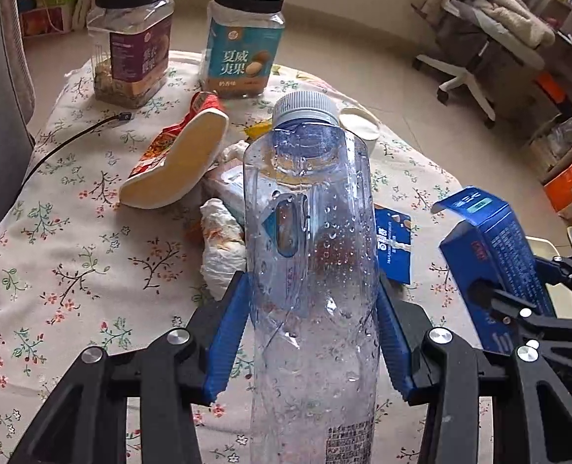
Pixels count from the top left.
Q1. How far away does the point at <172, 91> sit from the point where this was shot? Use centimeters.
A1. Looks like 37.6 cm.

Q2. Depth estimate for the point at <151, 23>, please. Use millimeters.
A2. It's about 268 mm away.

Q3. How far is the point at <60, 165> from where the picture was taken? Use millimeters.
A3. Maybe 272 mm.

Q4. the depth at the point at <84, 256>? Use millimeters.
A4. Roughly 239 mm from the viewpoint.

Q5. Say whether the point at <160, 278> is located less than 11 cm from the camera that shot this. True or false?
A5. False.

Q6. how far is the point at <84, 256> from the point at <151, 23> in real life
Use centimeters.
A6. Straight line: 26.6 cm.

